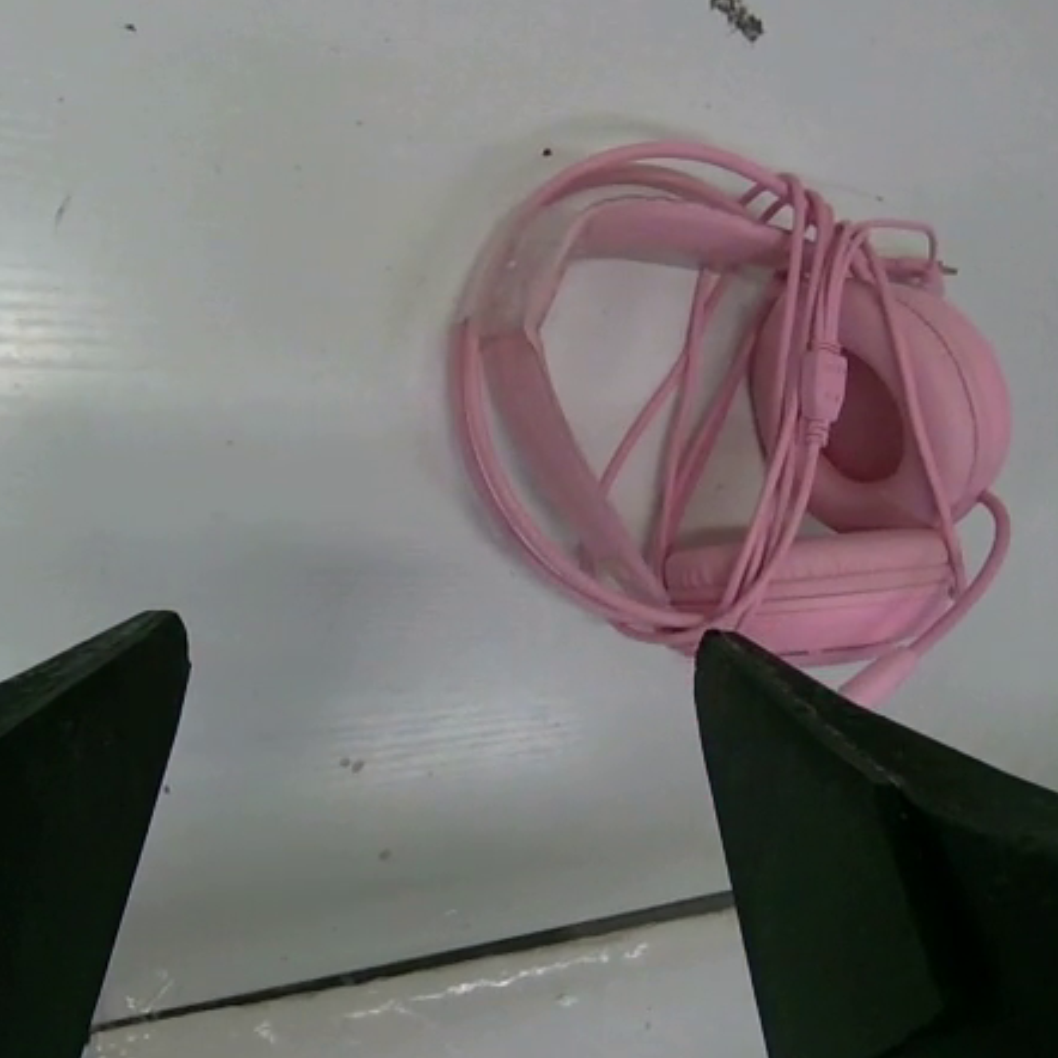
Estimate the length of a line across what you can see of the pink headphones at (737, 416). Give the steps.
True size ~ 17.6 cm
Edge pixels: (656, 640), (818, 195)
Apparent size = sqrt((818 - 656)**2 + (640 - 195)**2) = 474 px
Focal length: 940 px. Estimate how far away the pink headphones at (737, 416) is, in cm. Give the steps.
Distance from the camera = focal length * true size / apparent size = 940 * 17.6 / 474 = 34.9 cm
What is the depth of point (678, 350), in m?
0.390
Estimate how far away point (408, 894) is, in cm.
36.6
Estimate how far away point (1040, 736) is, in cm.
52.6
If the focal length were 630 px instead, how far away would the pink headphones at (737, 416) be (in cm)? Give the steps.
Distance from the camera = focal length * true size / apparent size = 630 * 17.6 / 474 = 23.4 cm
